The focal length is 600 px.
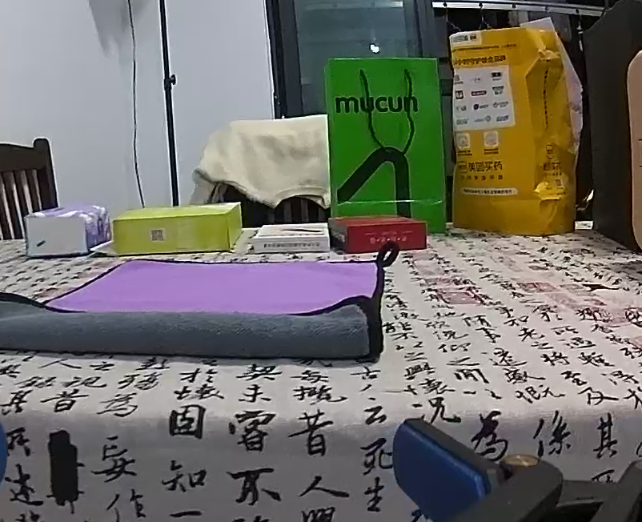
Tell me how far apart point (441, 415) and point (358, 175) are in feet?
2.17

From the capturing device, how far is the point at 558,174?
878 millimetres

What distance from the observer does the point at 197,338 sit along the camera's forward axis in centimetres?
35.7

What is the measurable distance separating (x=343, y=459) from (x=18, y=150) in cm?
142.3

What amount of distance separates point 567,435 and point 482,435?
0.149ft

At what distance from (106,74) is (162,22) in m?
0.29

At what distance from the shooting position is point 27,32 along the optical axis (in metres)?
1.47

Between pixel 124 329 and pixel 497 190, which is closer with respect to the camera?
pixel 124 329

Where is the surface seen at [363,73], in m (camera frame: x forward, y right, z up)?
(0.874, 0.072, 0.283)

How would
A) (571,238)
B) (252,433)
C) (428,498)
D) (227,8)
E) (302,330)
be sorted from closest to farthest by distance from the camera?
1. (428,498)
2. (252,433)
3. (302,330)
4. (571,238)
5. (227,8)

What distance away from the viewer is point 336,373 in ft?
1.09

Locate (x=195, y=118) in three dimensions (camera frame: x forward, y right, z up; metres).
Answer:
(2.238, -0.475, 0.556)

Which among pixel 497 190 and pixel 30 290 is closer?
pixel 30 290

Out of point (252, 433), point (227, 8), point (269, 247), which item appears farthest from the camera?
point (227, 8)

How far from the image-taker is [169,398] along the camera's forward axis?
0.29 metres

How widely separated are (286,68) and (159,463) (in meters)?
2.28

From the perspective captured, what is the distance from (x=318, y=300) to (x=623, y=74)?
1.833 feet

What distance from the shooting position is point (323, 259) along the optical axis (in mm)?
715

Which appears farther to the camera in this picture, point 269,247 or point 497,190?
point 497,190

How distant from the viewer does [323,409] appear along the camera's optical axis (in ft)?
0.91

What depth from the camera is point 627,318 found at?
0.41 meters

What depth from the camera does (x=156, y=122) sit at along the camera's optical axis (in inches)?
82.76

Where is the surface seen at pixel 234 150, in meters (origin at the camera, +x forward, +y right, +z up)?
(1.729, -0.249, 0.326)
